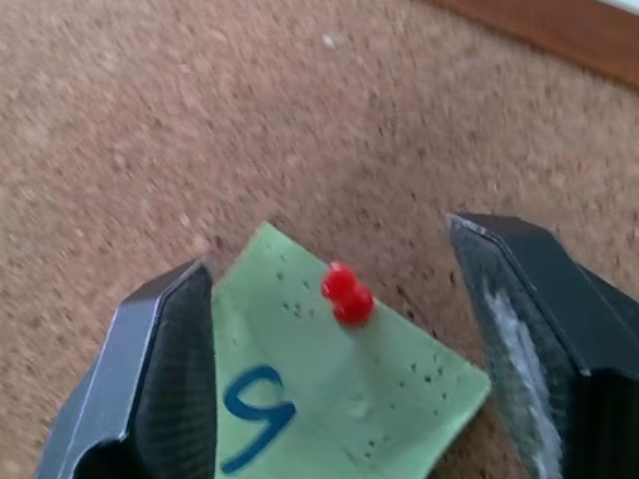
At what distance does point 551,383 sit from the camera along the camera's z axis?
0.072 m

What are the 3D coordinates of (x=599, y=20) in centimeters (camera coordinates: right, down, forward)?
(6.5, -5.2, 14.6)

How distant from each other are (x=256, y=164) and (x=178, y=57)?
0.129 feet

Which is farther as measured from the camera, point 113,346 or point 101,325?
point 101,325

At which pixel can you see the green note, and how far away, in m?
(343,398), 0.117 m

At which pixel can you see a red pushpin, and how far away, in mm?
(346, 295), 116 mm

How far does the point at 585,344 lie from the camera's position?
0.225 ft

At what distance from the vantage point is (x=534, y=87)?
5.70 inches

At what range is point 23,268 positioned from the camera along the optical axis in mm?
128

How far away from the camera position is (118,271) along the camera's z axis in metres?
0.128

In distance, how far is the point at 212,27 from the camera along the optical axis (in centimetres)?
15.5

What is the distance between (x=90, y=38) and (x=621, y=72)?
0.132 metres

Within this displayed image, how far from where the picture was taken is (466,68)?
14.8 cm

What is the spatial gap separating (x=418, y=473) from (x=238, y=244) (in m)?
0.059

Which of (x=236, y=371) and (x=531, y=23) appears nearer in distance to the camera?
(x=236, y=371)

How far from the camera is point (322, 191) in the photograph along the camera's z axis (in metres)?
0.136

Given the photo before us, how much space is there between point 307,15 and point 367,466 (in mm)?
111

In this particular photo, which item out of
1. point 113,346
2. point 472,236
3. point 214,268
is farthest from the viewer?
point 214,268

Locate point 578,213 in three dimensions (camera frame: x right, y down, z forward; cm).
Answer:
(5.5, -0.6, 13.3)
